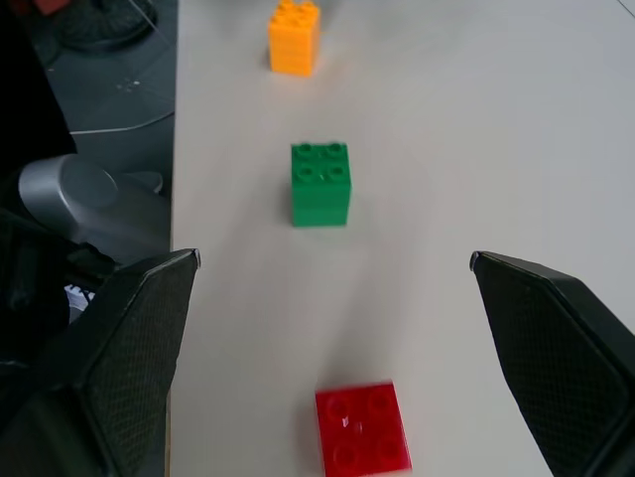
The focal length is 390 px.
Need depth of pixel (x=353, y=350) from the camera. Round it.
About 7 inches
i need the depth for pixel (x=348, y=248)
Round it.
About 8 inches
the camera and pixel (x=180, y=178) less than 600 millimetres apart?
Yes
